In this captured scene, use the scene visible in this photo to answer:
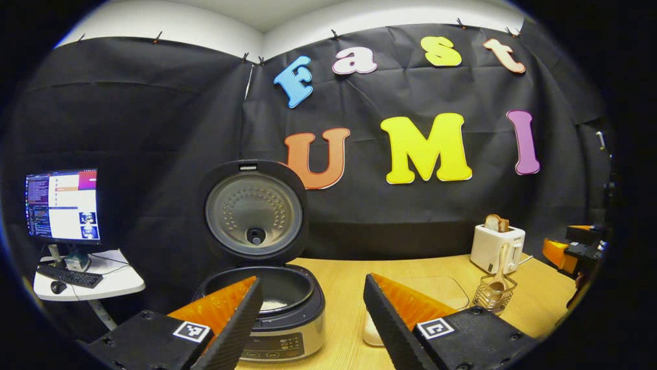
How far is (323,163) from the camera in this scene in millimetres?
844

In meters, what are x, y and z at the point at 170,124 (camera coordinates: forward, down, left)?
(0.709, -0.331, 0.720)

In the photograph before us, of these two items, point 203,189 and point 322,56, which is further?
point 322,56

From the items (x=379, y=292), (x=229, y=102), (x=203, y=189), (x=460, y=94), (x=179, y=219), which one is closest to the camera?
(x=379, y=292)

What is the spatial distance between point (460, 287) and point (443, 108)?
2.228 ft

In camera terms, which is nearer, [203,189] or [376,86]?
[203,189]

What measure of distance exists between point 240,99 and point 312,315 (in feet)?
3.91

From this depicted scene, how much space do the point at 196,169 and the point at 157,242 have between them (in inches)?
17.10

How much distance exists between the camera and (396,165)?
720 mm

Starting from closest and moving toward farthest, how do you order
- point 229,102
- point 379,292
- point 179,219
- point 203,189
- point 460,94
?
point 379,292, point 203,189, point 460,94, point 179,219, point 229,102

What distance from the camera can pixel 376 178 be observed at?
0.75 m

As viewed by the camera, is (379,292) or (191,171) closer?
(379,292)

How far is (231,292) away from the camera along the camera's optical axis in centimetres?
10.5

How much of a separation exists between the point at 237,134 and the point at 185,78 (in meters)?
0.47

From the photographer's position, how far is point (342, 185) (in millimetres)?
806

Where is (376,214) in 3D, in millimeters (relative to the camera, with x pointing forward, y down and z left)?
(746, 124, -180)

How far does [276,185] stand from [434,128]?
23.93 inches

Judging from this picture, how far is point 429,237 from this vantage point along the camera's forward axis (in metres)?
0.69

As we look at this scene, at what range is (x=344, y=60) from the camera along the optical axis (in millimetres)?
816

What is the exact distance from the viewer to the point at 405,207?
0.71 meters

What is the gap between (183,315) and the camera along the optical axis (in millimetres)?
64

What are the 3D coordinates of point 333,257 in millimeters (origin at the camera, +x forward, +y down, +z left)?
(821, 347, -25)

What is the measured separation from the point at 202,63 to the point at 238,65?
25.9 centimetres
